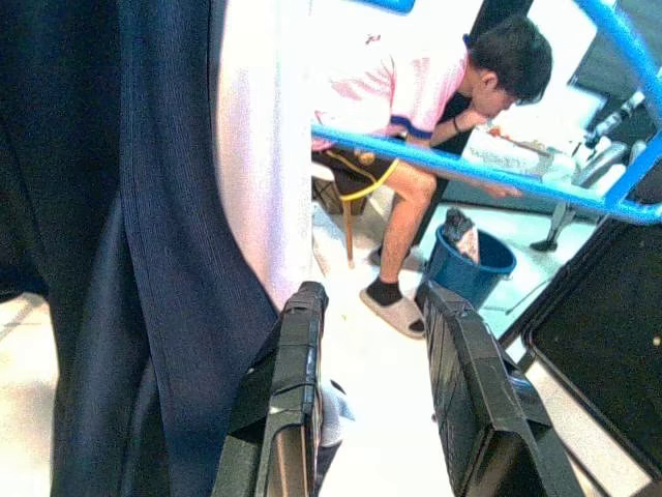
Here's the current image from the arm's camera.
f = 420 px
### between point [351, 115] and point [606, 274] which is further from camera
point [351, 115]

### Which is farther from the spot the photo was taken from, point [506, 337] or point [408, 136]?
point [408, 136]

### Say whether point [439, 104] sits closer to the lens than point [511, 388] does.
no

